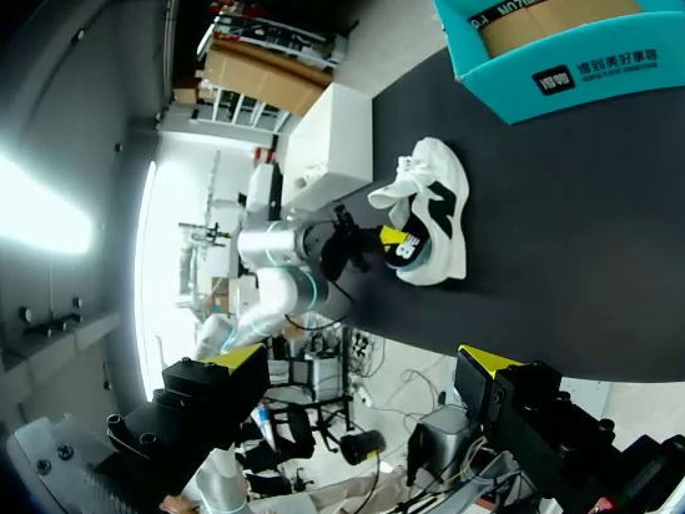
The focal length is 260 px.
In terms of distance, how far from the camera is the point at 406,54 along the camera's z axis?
1769 mm

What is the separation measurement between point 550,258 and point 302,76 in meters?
3.704

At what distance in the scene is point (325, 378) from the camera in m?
1.997

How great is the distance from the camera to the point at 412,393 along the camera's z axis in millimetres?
1492

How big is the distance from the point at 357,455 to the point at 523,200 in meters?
1.892

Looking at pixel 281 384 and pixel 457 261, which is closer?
pixel 457 261

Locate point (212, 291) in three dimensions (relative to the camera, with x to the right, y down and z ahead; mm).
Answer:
(-2158, 561, 3993)

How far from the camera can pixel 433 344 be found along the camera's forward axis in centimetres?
48.8

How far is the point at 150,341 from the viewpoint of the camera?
149.84 inches

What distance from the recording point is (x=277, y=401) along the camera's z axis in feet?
7.783

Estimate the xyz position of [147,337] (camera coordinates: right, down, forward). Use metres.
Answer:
(-3.674, 1.478, 3.792)

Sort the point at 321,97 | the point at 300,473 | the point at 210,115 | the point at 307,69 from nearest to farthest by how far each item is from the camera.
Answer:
the point at 321,97 < the point at 307,69 < the point at 300,473 < the point at 210,115

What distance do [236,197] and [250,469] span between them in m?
4.466

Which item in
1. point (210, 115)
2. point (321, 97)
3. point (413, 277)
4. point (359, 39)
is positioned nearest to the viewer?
point (413, 277)

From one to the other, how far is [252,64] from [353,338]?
3.365 metres

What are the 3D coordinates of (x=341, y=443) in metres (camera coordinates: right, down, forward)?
(-0.039, 1.427, 1.662)

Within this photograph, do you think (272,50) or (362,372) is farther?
(272,50)

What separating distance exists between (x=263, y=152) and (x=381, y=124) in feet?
16.171

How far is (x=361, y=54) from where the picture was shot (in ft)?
8.032

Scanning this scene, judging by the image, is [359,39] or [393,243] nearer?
[393,243]

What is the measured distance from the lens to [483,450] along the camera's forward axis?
0.805 m

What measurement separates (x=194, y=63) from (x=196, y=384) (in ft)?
18.060

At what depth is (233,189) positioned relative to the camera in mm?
4735
